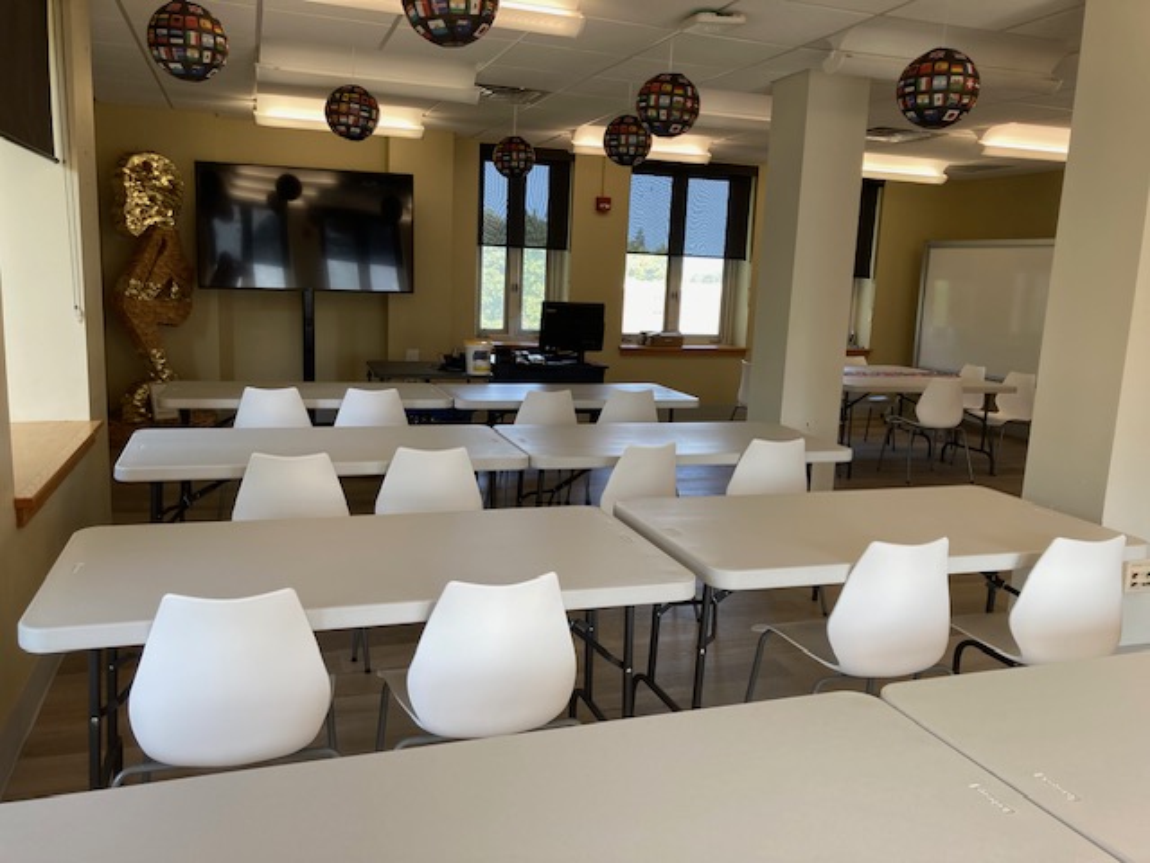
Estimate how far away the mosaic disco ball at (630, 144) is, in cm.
530.1
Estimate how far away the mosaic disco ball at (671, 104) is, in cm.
430.9
